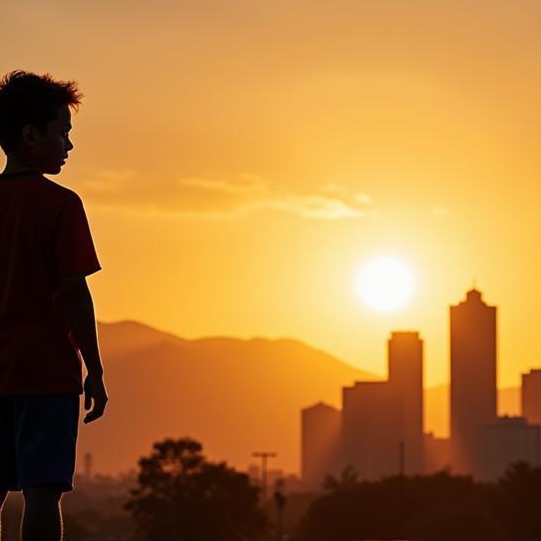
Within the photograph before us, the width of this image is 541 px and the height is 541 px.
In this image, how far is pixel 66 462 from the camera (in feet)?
23.3

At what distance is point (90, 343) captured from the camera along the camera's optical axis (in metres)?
7.28

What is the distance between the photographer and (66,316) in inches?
288

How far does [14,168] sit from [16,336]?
29.3 inches

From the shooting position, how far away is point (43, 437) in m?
7.12

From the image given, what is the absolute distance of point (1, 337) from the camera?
7.31 metres

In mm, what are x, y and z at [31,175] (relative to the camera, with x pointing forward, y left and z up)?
(7544, 957, 381)

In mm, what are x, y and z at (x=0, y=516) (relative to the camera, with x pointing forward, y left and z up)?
(7572, 1083, -987)

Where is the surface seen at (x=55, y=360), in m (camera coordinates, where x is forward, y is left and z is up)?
(7.25, 0.83, -0.35)

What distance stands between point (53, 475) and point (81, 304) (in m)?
0.68

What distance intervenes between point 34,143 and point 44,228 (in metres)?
0.40

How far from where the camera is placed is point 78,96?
7825 mm

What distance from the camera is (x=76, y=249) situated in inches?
288

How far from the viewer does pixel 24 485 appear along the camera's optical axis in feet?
23.5

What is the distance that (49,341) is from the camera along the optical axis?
728 centimetres
